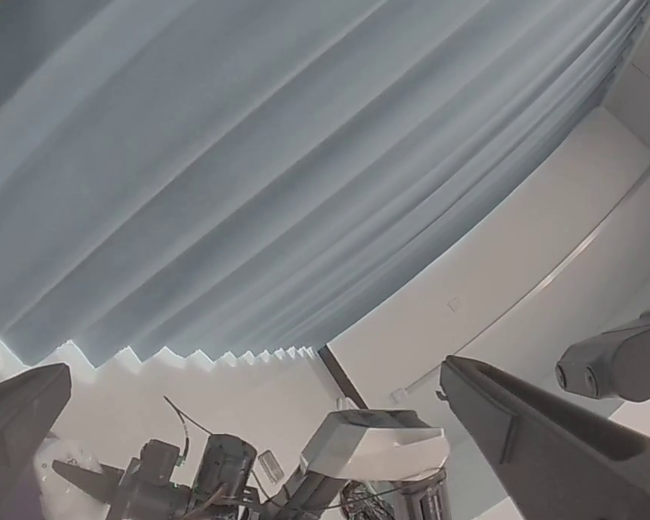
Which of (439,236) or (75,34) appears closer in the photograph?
(75,34)

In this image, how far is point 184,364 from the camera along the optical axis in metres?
1.371

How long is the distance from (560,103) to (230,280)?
163.2 centimetres

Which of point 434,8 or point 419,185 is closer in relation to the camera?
point 434,8

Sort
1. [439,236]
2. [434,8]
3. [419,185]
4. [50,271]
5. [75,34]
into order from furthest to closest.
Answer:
[439,236], [419,185], [434,8], [50,271], [75,34]

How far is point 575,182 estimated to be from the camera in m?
2.525

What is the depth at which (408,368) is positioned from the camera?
272.6cm

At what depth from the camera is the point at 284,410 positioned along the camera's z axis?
1.849 m

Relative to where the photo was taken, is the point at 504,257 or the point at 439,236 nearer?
the point at 439,236

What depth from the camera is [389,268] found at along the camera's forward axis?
74.95 inches

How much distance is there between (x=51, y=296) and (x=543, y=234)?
109.12 inches

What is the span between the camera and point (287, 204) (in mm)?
781

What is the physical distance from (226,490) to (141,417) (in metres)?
0.775

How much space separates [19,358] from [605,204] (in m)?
3.181

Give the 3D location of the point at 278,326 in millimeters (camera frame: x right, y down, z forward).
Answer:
(-183, 275, 1631)

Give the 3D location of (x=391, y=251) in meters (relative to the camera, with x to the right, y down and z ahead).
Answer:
(0.276, -0.033, 1.642)

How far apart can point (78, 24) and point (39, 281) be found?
0.362 metres

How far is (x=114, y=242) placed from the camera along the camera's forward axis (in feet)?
1.925

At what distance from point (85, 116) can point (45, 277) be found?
0.231 metres

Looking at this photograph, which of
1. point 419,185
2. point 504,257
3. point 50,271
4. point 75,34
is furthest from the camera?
point 504,257

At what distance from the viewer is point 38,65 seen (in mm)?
250

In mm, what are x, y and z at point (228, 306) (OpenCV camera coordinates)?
(-256, 131, 1055)

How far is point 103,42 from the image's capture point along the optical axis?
285mm
